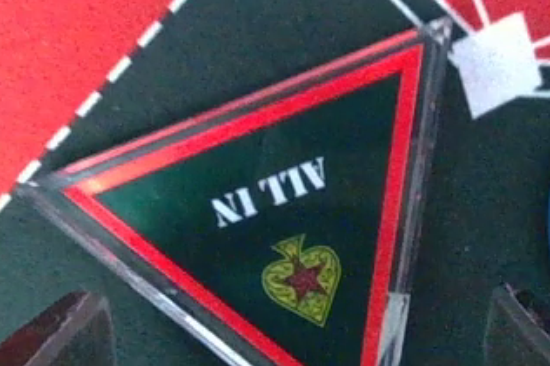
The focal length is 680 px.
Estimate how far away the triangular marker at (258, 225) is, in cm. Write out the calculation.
True size ≈ 6.4 cm
Edges: (28, 191), (413, 249)
Apparent size = √((413 − 28)² + (249 − 191)²) = 389 px
Distance from the camera = focal length × true size / apparent size = 680 × 6.4 / 389 = 11.2 cm
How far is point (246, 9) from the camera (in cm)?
11.0
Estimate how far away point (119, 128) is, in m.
0.112
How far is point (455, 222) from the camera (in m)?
0.109
